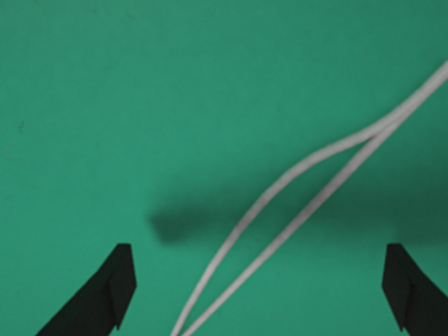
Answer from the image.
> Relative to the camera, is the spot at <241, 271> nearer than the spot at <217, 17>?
no
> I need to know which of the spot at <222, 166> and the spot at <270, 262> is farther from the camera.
I'd go with the spot at <270, 262>.
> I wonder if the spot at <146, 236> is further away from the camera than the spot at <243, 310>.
no
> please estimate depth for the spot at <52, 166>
6.2 in.
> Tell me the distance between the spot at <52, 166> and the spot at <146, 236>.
Looks like 2.2 in.
